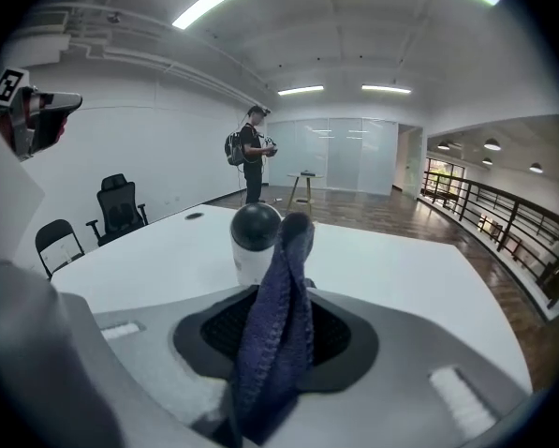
<question>Find the distance between the surface at (x=366, y=129) and the camera. Measure in m. Leave out the unit.</question>
<answer>3.16</answer>
<question>Which would the camera see as farther away: the surface at (x=334, y=191) or the surface at (x=202, y=199)?</question>
<answer>surface at (x=334, y=191)</answer>
<question>How much more remote from the camera is the surface at (x=332, y=117) than the surface at (x=336, y=241)? Measure in m. Leave out the unit.</question>
<answer>3.08</answer>
<question>Distance of the surface at (x=209, y=157) from the lens? Measure in m. Leave out the unit.</question>
<answer>2.80</answer>
<question>How far into the scene is the surface at (x=397, y=261), counting from the camera? Measure in m. Leave out the unit.</question>
<answer>0.22</answer>
<question>How far is the surface at (x=202, y=199) to the surface at (x=334, y=191)? Measure in m. Leave out the unit.</question>
<answer>3.52</answer>
